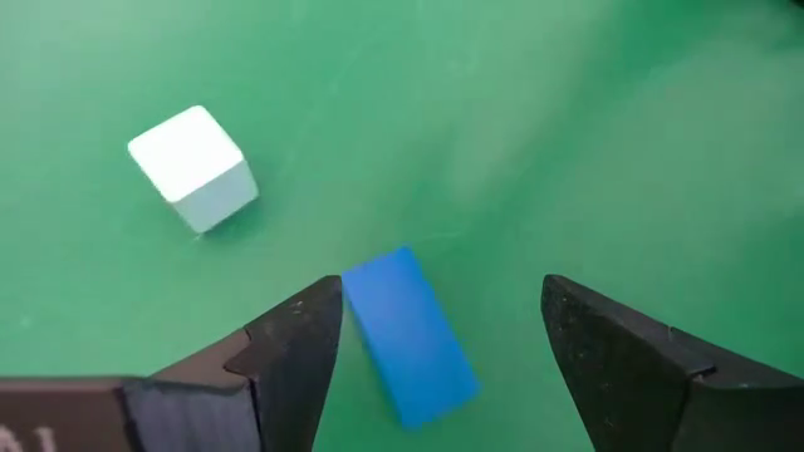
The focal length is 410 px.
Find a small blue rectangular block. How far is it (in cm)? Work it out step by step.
Position in the image: (408, 333)
Edges: (373, 260), (444, 414)
Size in pixels = √((444 − 373)² + (414 − 260)²) = 170 px
Actual size ≈ 6.0 cm
Distance = focal length × actual size ÷ size in pixels = 410 × 6.0 ÷ 170 = 14.5 cm
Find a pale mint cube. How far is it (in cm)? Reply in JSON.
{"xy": [192, 168], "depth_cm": 13.6}
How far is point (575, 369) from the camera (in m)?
0.089
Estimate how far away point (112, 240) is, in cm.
15.3
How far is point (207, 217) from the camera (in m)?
0.150
